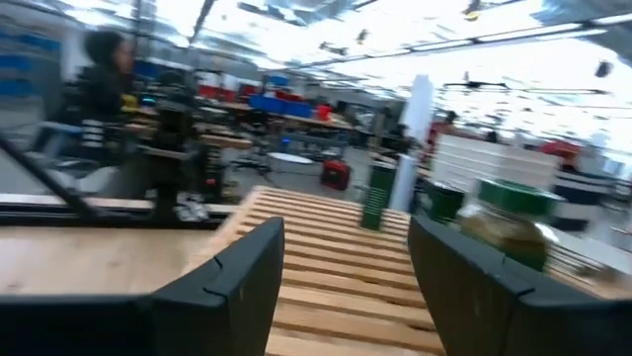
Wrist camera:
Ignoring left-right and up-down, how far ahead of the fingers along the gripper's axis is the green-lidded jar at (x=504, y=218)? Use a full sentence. Ignoring sideways offset, the green-lidded jar at (x=504, y=218) is ahead of the fingertips along the gripper's pointing direction by 8.2 cm.
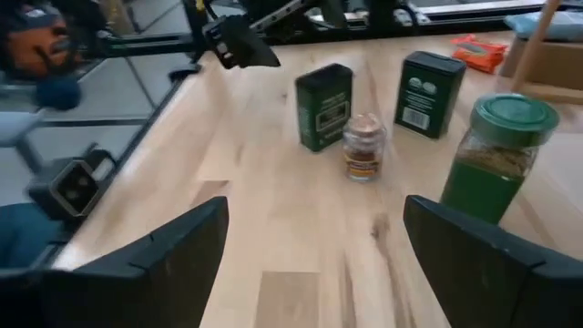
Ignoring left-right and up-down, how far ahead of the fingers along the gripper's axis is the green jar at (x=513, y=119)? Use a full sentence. Ignoring sideways offset, the green jar is ahead of the fingertips along the gripper's pointing direction by 7.9 cm.
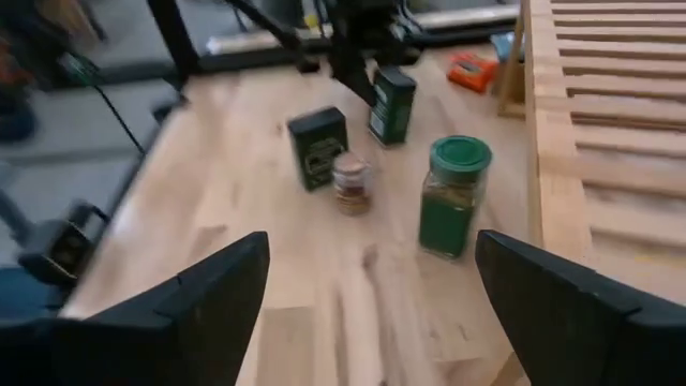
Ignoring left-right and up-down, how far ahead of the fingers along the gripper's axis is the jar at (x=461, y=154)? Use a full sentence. Ignoring sideways offset, the jar at (x=461, y=154) is ahead of the fingertips along the gripper's pointing direction by 15.8 cm.
